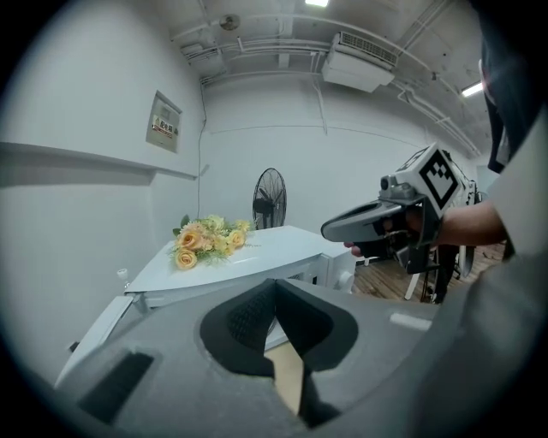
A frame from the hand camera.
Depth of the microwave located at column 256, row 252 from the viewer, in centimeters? 26.8cm.
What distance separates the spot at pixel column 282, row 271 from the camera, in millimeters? 216mm.
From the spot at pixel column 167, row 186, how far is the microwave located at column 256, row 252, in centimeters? 141.0cm.
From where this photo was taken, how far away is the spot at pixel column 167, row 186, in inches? 43.4in.
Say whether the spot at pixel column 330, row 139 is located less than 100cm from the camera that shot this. No.
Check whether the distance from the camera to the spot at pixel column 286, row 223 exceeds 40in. Yes.
